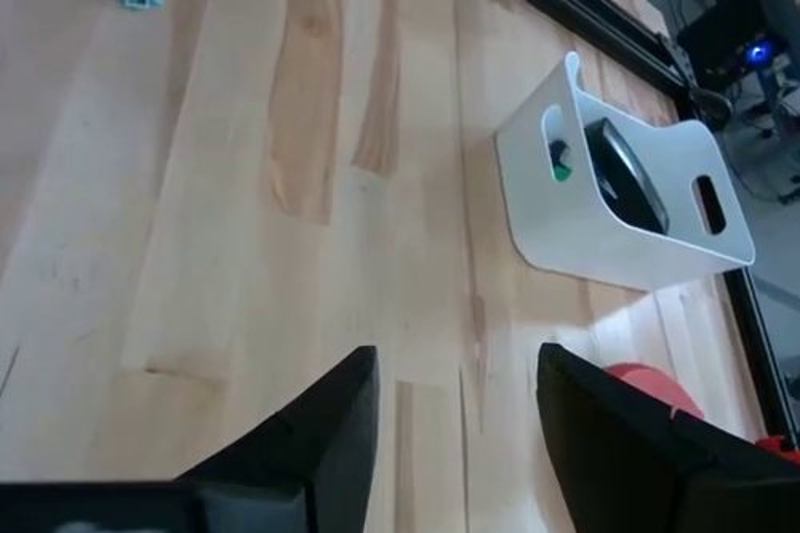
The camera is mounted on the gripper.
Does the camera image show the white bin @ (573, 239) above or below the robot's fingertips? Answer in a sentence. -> In the camera image, the white bin @ (573, 239) is above the robot's fingertips.
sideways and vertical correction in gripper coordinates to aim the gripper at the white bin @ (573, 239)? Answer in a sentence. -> To center the white bin @ (573, 239) on the tool axis, the gripper moves 0.091 m right and 0.037 m down.
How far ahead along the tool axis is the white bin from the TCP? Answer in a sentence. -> The gripper's remaining advance to be level with the white bin is 0.238 m.
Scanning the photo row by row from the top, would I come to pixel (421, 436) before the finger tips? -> No.
